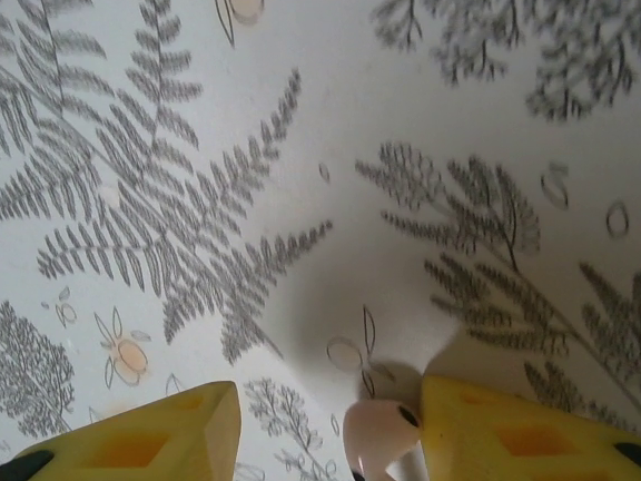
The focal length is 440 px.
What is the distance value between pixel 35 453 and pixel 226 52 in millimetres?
73

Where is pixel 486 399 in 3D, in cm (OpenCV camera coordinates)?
(3.0, 2.9, 7.9)

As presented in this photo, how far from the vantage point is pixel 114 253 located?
0.371ft

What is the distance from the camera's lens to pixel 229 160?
8.9 cm

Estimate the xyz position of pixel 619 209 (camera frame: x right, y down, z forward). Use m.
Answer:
(0.046, -0.005, 0.066)

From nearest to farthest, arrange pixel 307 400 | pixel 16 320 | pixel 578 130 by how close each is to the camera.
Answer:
pixel 578 130, pixel 307 400, pixel 16 320

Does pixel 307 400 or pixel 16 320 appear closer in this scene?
pixel 307 400

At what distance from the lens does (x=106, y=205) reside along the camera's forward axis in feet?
0.354

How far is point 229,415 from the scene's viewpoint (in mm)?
86

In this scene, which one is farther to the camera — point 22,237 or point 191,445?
point 22,237

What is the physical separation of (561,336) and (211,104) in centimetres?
7.9

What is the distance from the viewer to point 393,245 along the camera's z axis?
0.083 metres

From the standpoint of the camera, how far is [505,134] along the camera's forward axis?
2.69 inches

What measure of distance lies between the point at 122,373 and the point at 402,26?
0.397 ft

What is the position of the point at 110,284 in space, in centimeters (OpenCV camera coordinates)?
(-5.7, 1.2, 11.8)

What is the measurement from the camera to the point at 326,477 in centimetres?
11.4

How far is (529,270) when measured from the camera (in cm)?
7.5

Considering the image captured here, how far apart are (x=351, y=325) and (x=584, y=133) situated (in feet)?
0.183

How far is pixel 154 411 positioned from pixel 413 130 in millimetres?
66

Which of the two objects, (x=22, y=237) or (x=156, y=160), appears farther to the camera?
(x=22, y=237)

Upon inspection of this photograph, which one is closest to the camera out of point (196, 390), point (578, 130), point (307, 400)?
point (578, 130)

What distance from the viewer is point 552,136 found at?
0.066 m

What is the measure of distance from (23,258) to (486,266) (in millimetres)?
129
